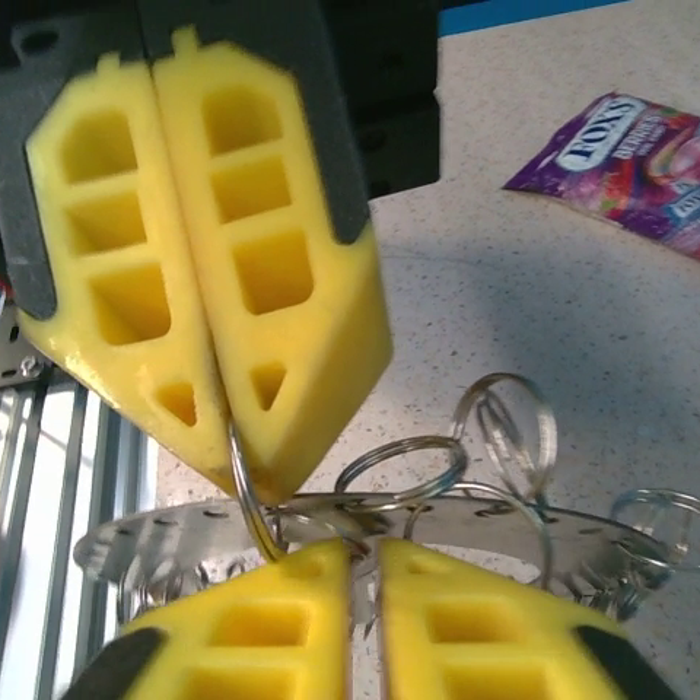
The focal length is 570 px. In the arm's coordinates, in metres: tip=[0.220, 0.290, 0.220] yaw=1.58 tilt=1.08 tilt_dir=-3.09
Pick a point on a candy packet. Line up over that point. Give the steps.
Candy packet: pixel (686, 181)
Where the gripper would land: (401, 692)
Gap right in the image ~ 0.207 m
Gap up in the image ~ 0.293 m
Image right, in the arm's axes = (cos(yaw), sin(yaw)) = (cos(1.58), sin(1.58)) = (-0.009, 1.000)
Image up, in the arm's axes = (-sin(yaw), cos(yaw)) = (-1.000, -0.009)
Move = gap right * image right + gap up * image up = 0.207 * (-0.009, 1.000) + 0.293 * (-1.000, -0.009) = (-0.295, 0.204) m
Goal = tip + move = (0.220, 0.290) + (-0.295, 0.204) = (-0.075, 0.494) m
Distance to move = sqrt((-0.295)**2 + 0.204**2) = 0.359 m
Lined up before the move (within 0.02 m)? 0.359 >= 0.02, so no
